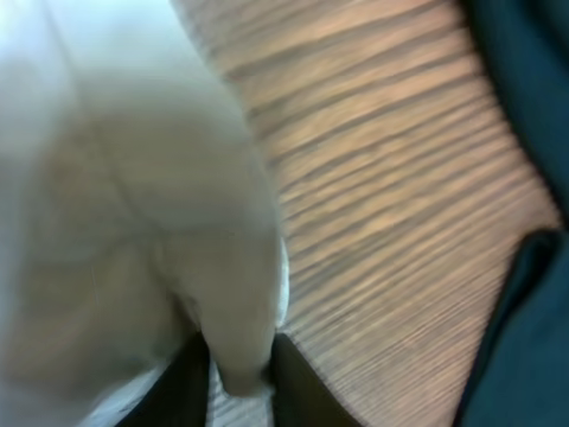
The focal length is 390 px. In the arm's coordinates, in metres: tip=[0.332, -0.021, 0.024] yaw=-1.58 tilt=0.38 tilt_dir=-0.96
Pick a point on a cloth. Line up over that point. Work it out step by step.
Cloth: pixel (545, 374)
Where the gripper would land: (237, 353)
Offset right in the image ≈ 0.152 m
Offset up in the image ≈ -0.053 m
Image right, in the arm's axes = (cos(yaw), sin(yaw)) = (cos(-1.58), sin(-1.58)) = (-0.009, -1.000)
Image up, in the arm's axes = (-sin(yaw), cos(yaw)) = (1.000, -0.009)
Move = offset right × image right + offset up × image up = 0.152 × (-0.009, -1.000) + (-0.053) × (1.000, -0.009) = (-0.054, -0.152) m
Target = tip + move = (0.332, -0.021) + (-0.054, -0.152) = (0.278, -0.173) m
Length of the move = √((-0.054)² + (-0.152)²) = 0.161 m
Lined up to begin with (within 0.02 m)? 0.161 ≥ 0.02, so no
